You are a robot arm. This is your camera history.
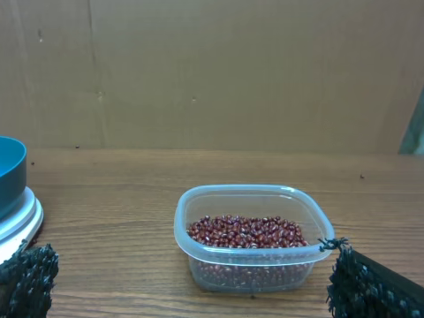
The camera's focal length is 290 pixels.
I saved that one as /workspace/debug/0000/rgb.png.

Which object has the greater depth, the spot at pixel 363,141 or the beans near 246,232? The farther one is the spot at pixel 363,141.
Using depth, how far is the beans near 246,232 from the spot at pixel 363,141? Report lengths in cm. 44.5cm or so.
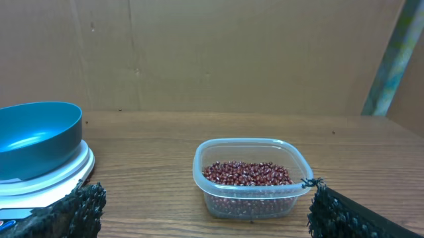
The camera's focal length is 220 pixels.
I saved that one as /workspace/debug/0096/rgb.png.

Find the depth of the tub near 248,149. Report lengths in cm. It's roughly 35.4cm from the lens.
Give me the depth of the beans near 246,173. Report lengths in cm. Maybe 32.1cm.
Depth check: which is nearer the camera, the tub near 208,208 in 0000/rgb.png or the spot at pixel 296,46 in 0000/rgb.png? The tub near 208,208 in 0000/rgb.png.
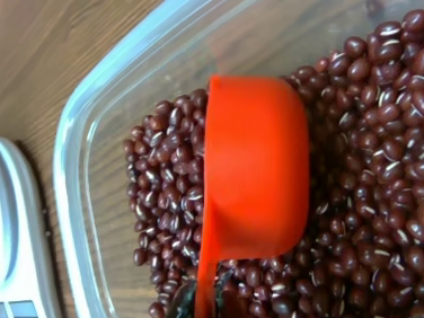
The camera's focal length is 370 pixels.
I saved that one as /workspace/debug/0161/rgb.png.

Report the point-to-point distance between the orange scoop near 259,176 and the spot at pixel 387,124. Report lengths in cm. Roughly 4.5cm in a straight line.
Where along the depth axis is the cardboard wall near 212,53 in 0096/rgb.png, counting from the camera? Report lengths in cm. 56.0cm, roughly.
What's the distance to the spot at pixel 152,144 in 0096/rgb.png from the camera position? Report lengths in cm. Close to 46.8cm.
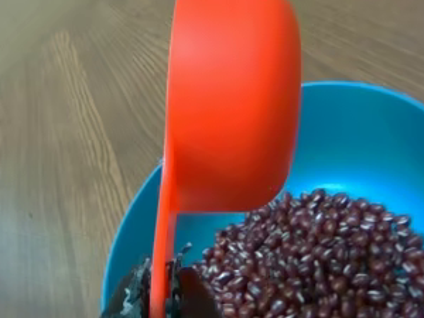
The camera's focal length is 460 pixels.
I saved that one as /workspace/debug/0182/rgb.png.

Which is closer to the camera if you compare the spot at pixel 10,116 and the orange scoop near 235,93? The orange scoop near 235,93 is nearer the lens.
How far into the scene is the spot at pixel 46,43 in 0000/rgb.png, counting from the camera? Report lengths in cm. Estimated at 52.1cm.
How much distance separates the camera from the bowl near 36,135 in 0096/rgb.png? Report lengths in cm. That's 39.4cm.
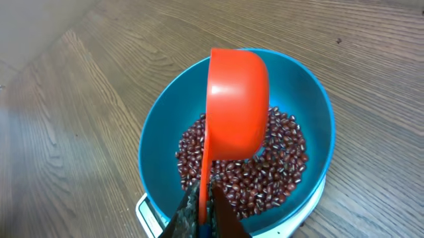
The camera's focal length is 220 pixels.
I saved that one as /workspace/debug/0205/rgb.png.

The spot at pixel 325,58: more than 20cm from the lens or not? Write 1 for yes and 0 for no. 1
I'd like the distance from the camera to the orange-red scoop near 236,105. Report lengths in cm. 9.7cm or so.
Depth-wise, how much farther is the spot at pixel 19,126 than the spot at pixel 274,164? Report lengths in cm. The spot at pixel 19,126 is farther by 34.3cm.
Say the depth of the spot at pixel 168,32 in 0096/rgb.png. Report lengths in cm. That's 53.8cm.
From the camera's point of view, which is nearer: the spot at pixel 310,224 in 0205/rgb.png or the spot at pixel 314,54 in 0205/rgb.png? The spot at pixel 310,224 in 0205/rgb.png is closest.
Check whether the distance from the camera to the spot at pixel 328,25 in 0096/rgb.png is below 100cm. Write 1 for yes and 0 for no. 1
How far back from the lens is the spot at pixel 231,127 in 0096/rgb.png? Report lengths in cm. Looks like 54.7cm.
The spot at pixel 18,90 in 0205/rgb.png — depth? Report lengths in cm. 65.2cm or so.
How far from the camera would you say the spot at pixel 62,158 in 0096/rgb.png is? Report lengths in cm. Close to 31.9cm.
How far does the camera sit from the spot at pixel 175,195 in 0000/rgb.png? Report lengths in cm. About 46.1cm.
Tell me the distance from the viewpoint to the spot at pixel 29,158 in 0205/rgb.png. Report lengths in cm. Somewhere near 45.4cm.
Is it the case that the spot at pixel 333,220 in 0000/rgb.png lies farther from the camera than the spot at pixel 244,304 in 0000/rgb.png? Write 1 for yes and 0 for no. 1
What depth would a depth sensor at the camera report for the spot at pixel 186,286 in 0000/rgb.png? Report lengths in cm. The camera is 30.6cm from the spot at pixel 186,286 in 0000/rgb.png.
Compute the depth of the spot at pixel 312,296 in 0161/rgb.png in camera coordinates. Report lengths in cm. I'd estimate 11.6cm.
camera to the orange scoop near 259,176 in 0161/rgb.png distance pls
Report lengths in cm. The camera is 10.3cm from the orange scoop near 259,176 in 0161/rgb.png.
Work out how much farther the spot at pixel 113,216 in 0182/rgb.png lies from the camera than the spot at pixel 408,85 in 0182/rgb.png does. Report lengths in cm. Around 7.3cm deeper.
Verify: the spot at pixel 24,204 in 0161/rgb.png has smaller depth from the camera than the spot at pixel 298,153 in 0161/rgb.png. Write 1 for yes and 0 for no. 0
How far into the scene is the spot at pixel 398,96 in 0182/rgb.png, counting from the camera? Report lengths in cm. Its depth is about 20.1cm.
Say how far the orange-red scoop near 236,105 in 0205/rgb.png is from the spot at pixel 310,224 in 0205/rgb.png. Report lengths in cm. Approximately 17.9cm.
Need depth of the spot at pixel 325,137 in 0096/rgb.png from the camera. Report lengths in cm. About 51.0cm.
